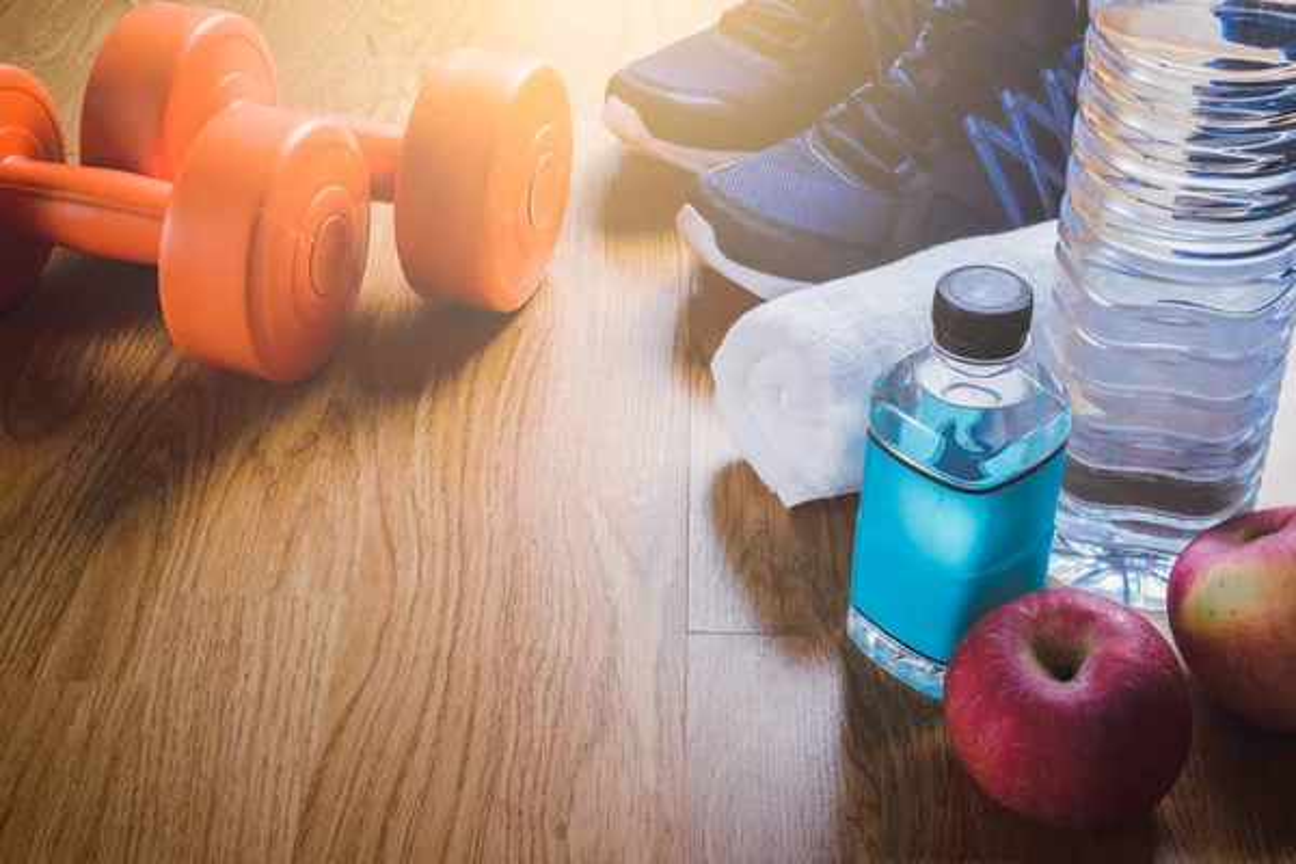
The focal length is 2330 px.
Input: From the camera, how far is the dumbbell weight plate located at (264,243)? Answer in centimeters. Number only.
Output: 83.8
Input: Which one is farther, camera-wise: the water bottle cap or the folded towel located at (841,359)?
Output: folded towel
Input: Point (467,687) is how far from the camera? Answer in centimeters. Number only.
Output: 76.9
